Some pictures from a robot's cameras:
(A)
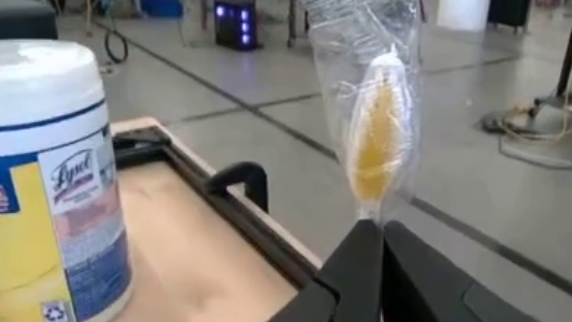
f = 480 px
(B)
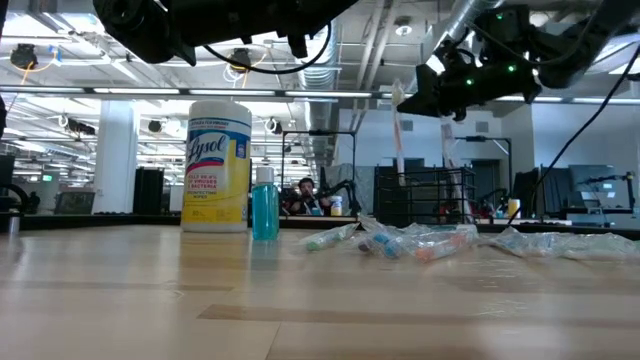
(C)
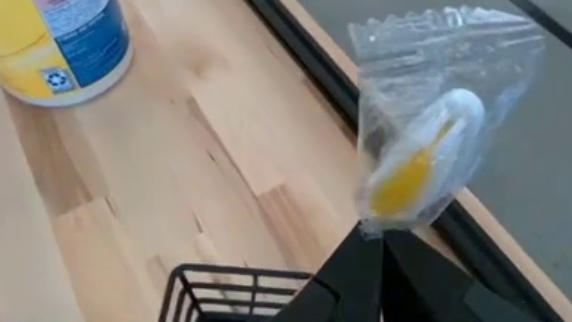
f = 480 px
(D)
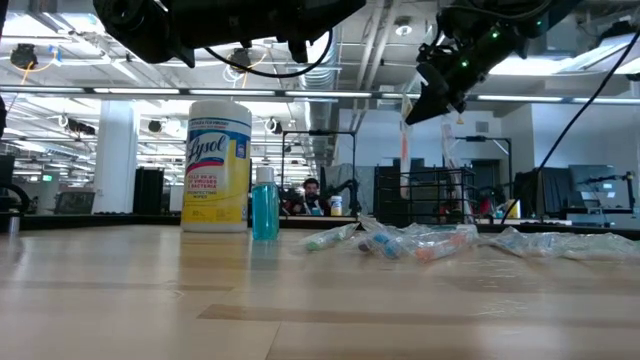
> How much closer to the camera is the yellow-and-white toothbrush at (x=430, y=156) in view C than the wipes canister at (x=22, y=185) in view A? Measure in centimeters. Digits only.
22.0
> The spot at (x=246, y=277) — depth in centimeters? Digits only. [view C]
32.0
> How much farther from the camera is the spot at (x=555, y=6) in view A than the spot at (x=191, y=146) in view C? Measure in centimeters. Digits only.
555.2
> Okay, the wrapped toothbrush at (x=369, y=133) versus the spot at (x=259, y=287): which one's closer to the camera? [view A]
wrapped toothbrush at (x=369, y=133)
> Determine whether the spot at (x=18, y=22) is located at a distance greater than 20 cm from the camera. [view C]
yes
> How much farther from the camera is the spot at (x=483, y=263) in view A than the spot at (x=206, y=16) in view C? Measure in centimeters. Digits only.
138.4
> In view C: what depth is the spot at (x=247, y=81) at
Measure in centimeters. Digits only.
42.0
